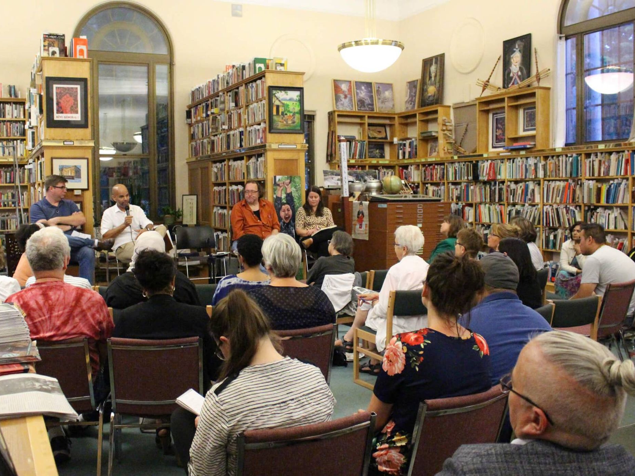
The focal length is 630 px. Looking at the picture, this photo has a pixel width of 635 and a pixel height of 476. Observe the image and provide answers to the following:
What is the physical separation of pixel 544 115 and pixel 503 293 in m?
7.38

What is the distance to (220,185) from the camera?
10.5 metres

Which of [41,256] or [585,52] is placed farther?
[585,52]

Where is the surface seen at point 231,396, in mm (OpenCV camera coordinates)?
(-259, 480, 1897)

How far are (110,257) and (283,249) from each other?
20.0 feet

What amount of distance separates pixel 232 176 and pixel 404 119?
436cm

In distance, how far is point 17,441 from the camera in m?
1.53

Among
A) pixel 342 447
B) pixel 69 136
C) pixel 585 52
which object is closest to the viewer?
pixel 342 447

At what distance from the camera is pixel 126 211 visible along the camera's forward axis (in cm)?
727

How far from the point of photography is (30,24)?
1056cm

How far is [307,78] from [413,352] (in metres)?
10.7

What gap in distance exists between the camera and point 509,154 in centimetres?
975

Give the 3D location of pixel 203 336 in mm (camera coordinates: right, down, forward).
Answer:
(-570, 496, 3143)

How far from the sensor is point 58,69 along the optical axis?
286 inches

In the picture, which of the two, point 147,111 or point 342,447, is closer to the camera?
point 342,447

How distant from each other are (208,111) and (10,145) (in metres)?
3.51

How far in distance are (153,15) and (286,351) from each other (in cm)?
975

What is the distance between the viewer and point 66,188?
286 inches

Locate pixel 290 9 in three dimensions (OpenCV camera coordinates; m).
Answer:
(-0.53, -4.42, 12.15)

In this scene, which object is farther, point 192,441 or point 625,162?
point 625,162

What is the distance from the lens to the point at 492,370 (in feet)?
8.61

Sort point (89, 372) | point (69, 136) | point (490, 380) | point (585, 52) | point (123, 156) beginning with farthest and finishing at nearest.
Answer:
point (123, 156) > point (585, 52) > point (69, 136) > point (89, 372) > point (490, 380)

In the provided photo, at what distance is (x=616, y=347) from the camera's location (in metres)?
5.38
